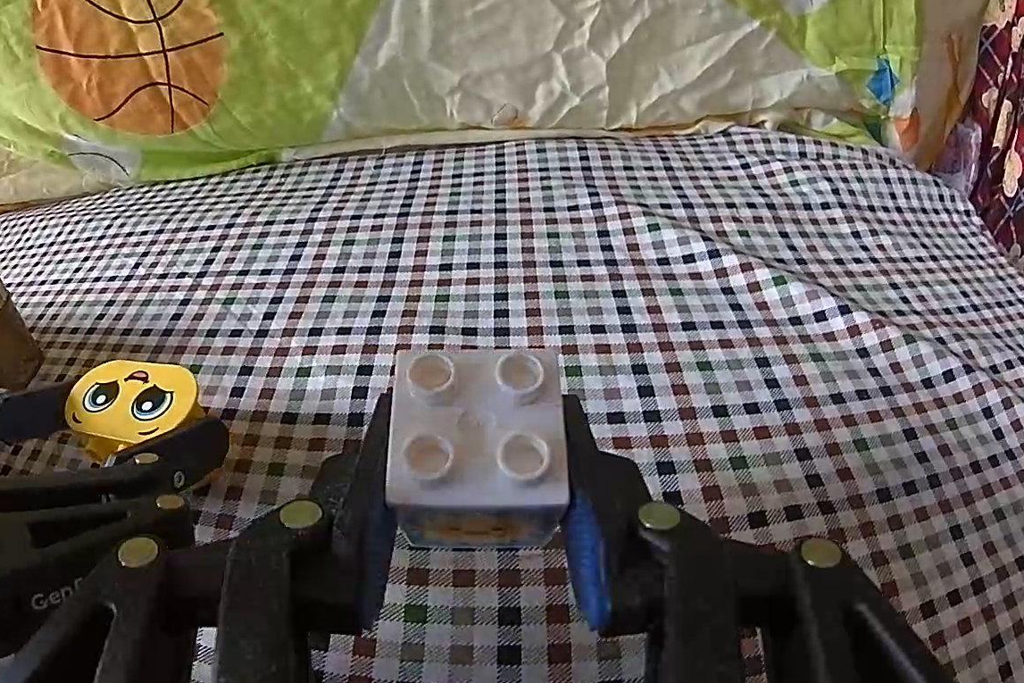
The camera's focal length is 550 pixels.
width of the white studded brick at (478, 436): 3 cm
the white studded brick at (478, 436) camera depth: 9 cm
